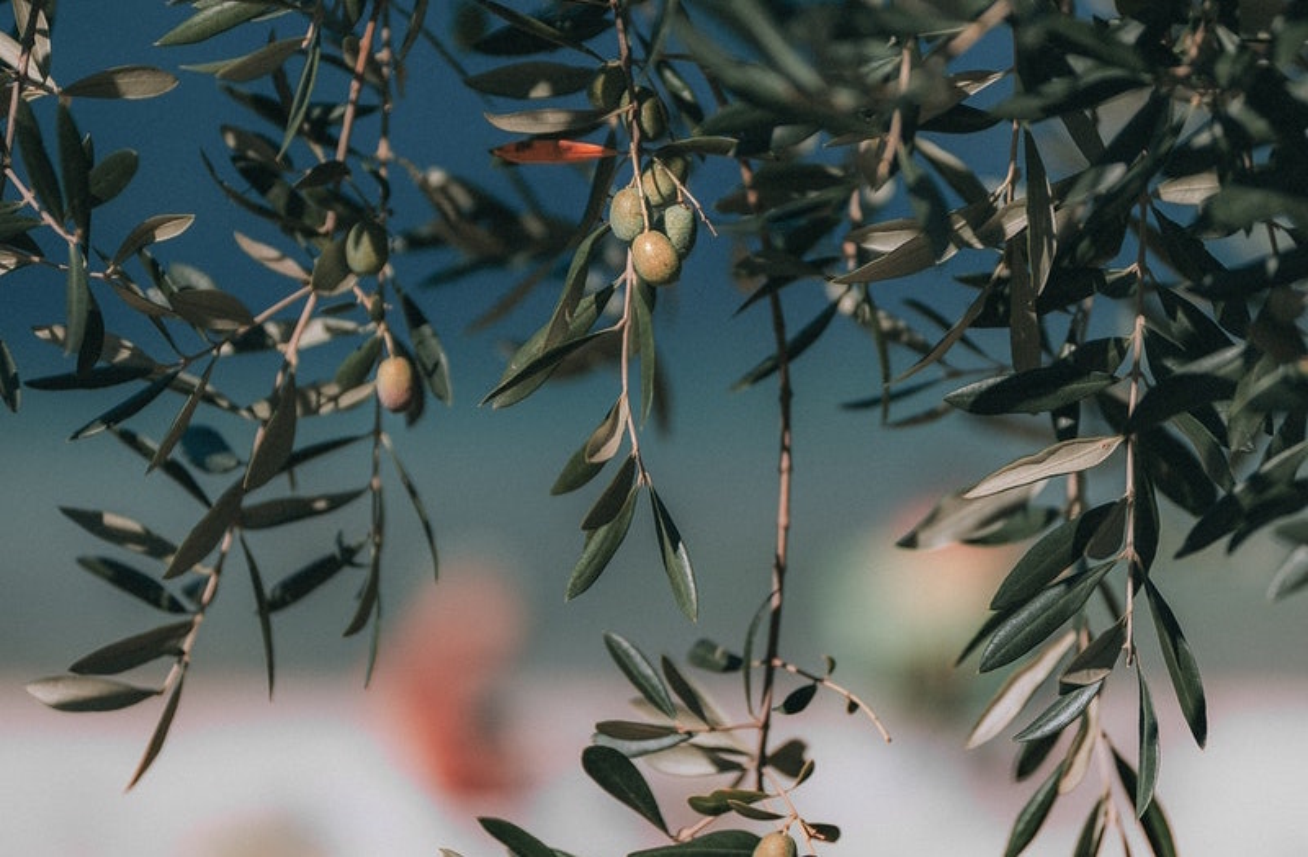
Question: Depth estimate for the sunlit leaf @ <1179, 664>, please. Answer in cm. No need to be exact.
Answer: Maybe 70 cm.

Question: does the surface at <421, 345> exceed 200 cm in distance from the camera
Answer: no

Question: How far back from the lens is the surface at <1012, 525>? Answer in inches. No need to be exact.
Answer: 39 in.

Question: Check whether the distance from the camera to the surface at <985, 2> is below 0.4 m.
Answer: no

